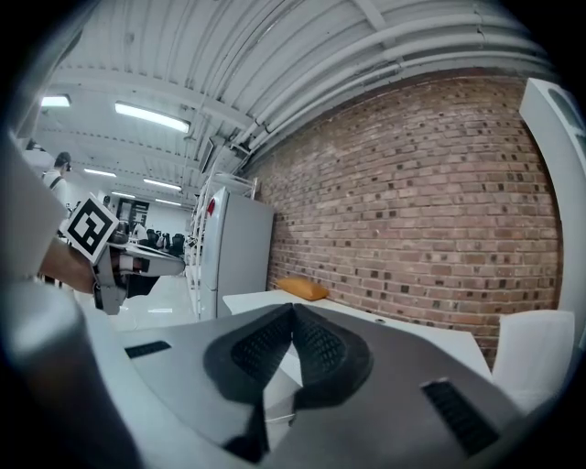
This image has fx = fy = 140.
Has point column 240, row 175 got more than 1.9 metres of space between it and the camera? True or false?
True

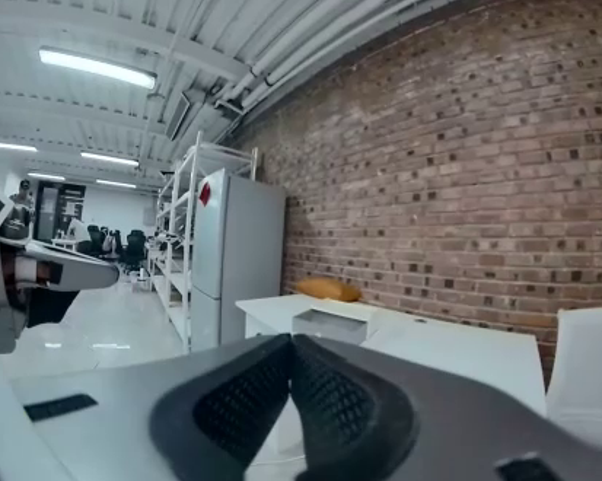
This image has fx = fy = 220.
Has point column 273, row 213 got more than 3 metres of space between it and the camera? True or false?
False

